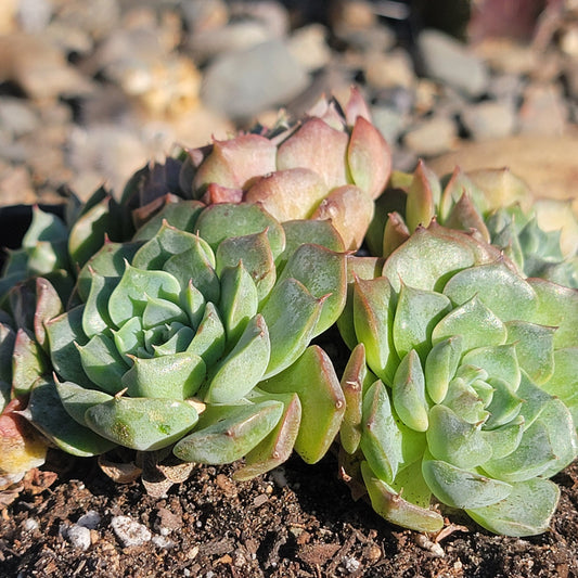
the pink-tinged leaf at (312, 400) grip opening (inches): 0.8
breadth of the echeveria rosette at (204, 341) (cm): 7.6
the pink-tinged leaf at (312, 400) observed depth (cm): 25.6
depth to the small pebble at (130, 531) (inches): 10.5
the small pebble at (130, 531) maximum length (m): 0.010
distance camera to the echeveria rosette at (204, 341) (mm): 255
